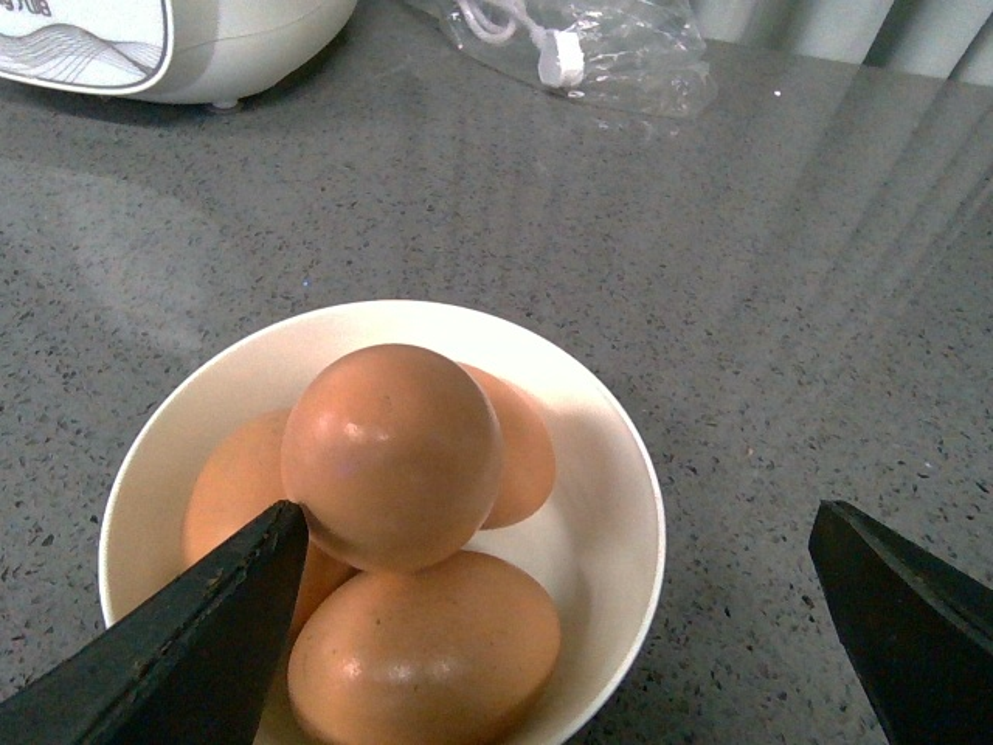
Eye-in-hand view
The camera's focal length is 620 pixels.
Would the tool's pointing direction hit within 20 mm of the bowl @ (591, 544)?
Nope
With 55 mm more along my pointing direction, would I still be short of the bowl @ (591, 544)?
Nope
